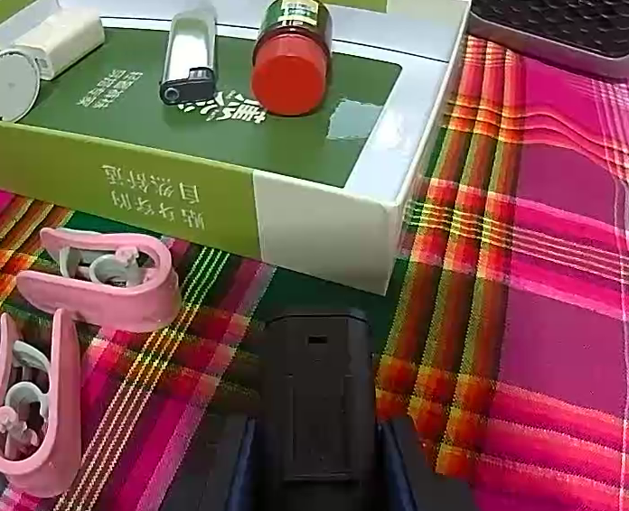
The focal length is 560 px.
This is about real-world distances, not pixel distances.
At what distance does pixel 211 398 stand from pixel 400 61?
7.06 inches

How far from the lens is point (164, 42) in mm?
259

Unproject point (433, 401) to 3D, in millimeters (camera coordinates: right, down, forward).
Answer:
(30, 36, 133)

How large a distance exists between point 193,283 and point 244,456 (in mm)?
71

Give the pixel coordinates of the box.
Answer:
(154, 194)

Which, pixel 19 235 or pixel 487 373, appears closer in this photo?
pixel 487 373

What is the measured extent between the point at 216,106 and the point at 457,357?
140 millimetres

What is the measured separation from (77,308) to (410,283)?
9.4 cm

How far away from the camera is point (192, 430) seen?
12.8cm

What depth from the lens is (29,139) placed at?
0.157 m

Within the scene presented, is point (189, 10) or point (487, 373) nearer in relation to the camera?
point (487, 373)

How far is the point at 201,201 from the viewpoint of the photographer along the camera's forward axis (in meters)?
0.152

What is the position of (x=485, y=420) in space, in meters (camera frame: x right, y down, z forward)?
(0.043, 0.041, 0.129)

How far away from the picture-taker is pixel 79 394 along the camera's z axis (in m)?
0.133

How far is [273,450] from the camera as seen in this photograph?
10.5cm

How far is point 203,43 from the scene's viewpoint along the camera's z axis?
236 millimetres

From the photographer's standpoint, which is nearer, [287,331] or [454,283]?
[287,331]

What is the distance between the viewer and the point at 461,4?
22.2 centimetres
